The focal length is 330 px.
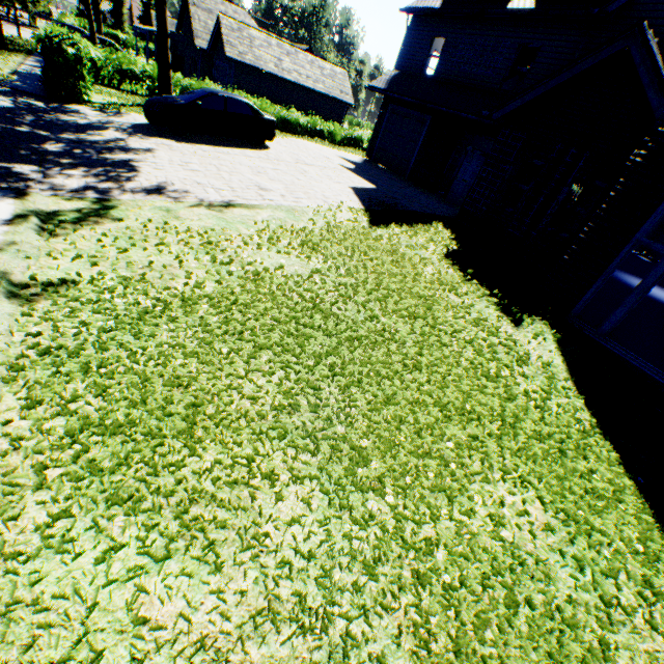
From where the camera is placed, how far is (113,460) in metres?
2.99

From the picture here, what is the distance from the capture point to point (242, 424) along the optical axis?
141 inches

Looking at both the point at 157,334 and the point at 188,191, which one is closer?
the point at 157,334

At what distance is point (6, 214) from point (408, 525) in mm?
7486

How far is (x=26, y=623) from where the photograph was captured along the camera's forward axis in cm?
207

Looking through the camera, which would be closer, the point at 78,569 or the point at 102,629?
the point at 102,629

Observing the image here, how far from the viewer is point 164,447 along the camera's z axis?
322 cm

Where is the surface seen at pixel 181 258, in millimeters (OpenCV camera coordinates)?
(-2638, -1278, 5801)

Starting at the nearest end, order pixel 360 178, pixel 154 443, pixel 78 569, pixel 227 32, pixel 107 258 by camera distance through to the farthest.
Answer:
1. pixel 78 569
2. pixel 154 443
3. pixel 107 258
4. pixel 360 178
5. pixel 227 32

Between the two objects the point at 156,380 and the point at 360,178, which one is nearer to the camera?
the point at 156,380

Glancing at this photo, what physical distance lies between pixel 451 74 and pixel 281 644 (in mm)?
20028

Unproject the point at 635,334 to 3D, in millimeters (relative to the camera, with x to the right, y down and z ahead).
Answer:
(6859, 59, 7504)

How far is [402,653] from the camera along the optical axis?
96.5 inches

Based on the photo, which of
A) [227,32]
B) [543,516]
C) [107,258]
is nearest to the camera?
[543,516]

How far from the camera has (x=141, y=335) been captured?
427cm

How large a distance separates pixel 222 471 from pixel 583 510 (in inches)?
150

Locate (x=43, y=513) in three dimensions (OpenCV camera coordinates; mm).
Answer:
(-2203, 1380, 2531)

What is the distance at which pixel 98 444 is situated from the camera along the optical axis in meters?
3.06

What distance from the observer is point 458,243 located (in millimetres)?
9828

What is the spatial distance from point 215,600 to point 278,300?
3.86 m

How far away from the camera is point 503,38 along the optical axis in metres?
13.3

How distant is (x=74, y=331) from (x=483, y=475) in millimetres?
5103

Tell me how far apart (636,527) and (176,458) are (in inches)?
190
